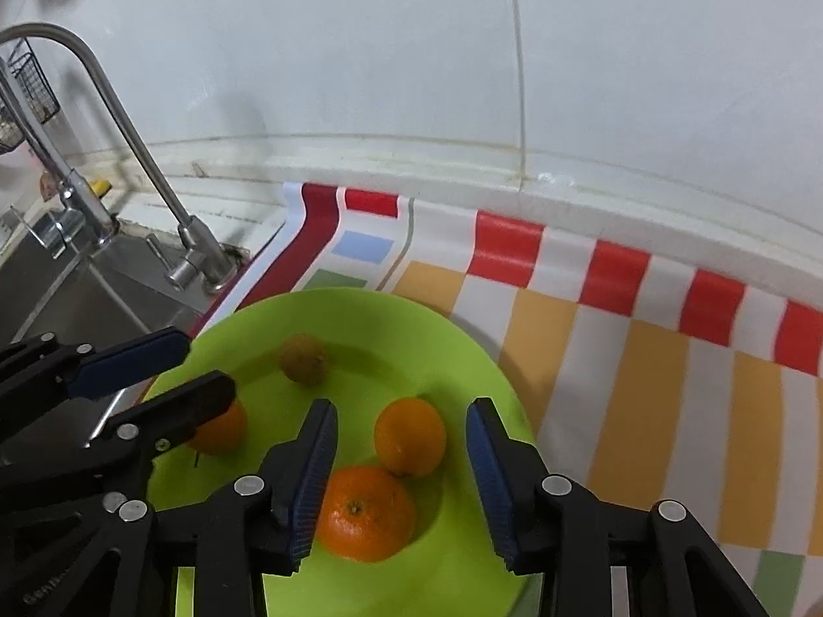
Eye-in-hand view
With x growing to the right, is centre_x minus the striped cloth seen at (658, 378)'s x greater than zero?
no
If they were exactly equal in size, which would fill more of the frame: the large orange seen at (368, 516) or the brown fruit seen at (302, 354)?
the large orange
